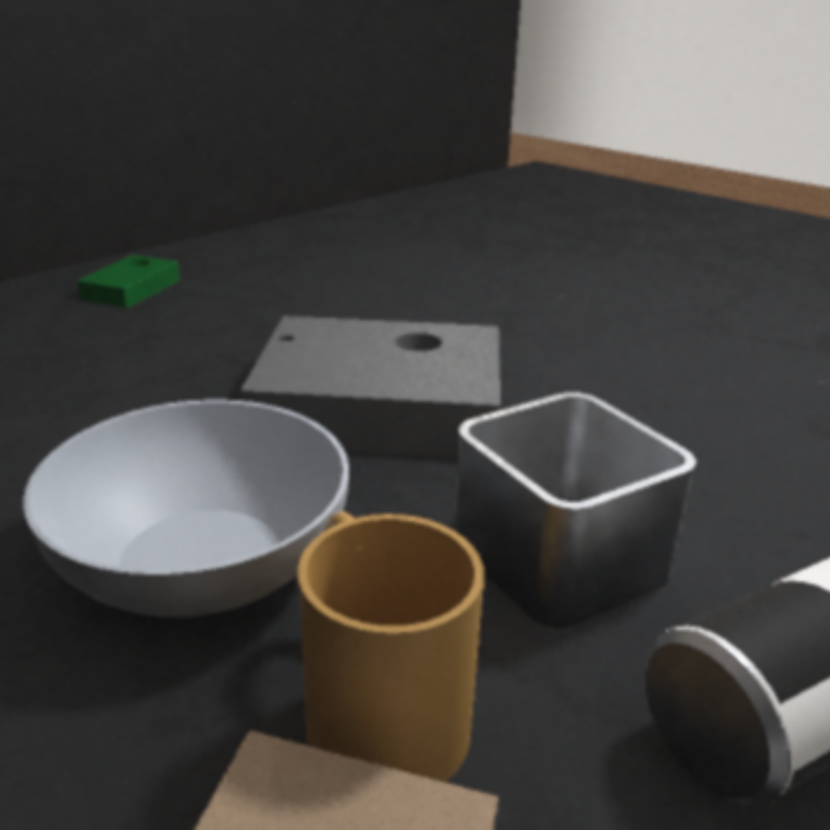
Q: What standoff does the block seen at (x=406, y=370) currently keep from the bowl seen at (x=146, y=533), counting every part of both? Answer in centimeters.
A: 4.6
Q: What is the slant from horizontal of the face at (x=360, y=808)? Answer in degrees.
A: 0
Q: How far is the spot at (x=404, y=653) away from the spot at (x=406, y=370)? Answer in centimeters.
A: 29.8
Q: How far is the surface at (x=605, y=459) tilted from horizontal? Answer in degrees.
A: 90
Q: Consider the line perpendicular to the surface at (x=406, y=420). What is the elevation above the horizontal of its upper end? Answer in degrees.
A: 0
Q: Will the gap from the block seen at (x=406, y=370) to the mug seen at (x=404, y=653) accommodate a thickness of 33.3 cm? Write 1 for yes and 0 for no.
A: 0
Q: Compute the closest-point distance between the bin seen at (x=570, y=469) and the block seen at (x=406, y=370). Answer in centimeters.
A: 5.0
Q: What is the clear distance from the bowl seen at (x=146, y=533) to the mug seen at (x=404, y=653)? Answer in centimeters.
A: 0.5
